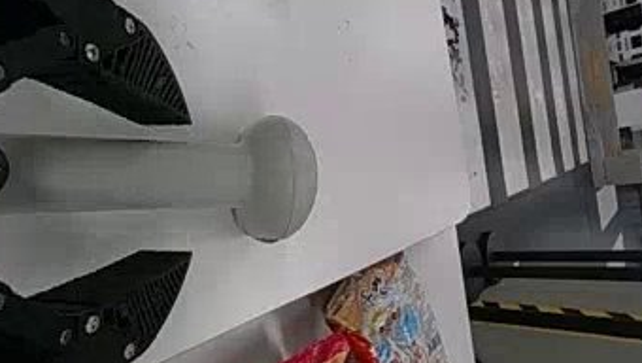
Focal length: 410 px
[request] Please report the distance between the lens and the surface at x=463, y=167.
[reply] about 0.52 metres
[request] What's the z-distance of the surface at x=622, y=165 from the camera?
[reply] about 5.50 metres
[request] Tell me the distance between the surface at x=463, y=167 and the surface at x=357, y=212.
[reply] about 0.23 metres
